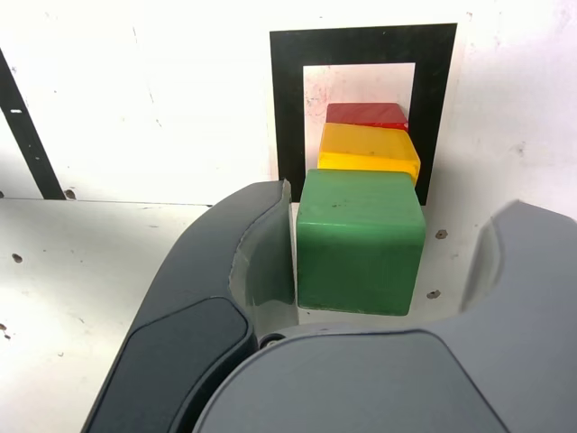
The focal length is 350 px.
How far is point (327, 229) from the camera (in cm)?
10.6
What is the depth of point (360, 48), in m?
0.190
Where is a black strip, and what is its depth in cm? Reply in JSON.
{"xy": [22, 125], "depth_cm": 24.3}
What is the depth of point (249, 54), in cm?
19.9
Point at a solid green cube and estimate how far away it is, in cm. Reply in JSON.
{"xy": [373, 247], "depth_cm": 10.5}
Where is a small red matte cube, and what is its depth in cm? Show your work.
Position in the image: (377, 115)
Edges: (328, 109), (405, 117)
Apparent size = √((405 − 328)² + (117 − 109)²) = 77 px
Physical size ≈ 4.3 cm
Distance from the camera = focal length × physical size / apparent size = 350 × 4.3 / 77 = 19.5 cm
